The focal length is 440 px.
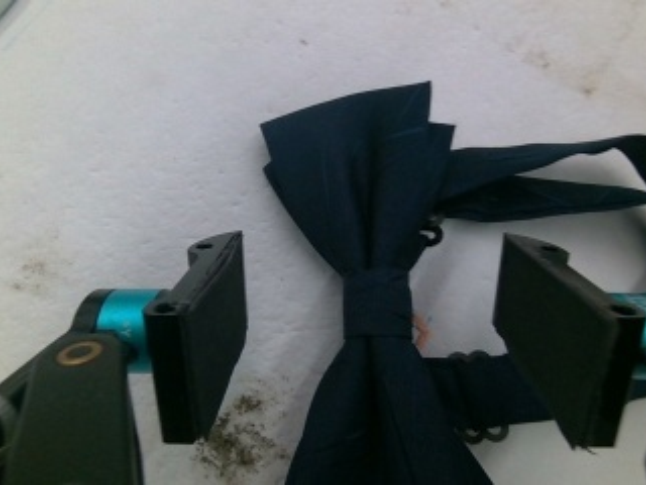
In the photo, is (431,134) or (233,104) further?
(233,104)

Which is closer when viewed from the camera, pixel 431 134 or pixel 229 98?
pixel 431 134

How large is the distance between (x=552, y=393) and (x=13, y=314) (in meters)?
0.137

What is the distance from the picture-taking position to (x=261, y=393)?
0.120 metres

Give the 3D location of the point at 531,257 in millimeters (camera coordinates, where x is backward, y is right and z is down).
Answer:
(-82, 39, 3)

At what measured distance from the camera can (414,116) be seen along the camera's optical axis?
0.367 ft

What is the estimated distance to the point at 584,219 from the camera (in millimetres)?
128

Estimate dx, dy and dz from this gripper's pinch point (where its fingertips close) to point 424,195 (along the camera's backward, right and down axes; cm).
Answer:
(-0.2, 1.6, -2.0)

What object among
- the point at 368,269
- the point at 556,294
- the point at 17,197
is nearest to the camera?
the point at 556,294

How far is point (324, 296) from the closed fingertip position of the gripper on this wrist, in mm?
17

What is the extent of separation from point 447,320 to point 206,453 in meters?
0.075

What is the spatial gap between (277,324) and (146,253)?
43 millimetres

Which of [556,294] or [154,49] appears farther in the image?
[154,49]

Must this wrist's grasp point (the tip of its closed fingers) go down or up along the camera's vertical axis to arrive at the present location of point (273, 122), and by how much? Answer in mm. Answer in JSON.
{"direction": "up", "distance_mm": 41}

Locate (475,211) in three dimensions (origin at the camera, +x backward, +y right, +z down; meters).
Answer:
(-0.125, 0.044, -0.009)

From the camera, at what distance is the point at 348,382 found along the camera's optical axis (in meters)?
0.086

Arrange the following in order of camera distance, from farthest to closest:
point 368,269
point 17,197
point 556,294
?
point 17,197 → point 368,269 → point 556,294

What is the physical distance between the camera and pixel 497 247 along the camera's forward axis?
127 millimetres

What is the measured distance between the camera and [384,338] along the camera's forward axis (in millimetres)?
90

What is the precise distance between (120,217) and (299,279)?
0.056 meters

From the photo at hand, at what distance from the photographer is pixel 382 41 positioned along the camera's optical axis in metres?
0.140

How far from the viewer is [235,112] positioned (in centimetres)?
13.6

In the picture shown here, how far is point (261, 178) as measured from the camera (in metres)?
0.131

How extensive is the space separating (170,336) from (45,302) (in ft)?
0.262

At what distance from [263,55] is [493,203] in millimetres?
84

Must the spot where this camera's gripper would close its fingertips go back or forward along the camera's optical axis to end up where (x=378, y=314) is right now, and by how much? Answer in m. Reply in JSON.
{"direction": "back", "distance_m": 0.020}

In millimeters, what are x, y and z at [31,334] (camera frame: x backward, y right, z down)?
(-123, -82, 26)
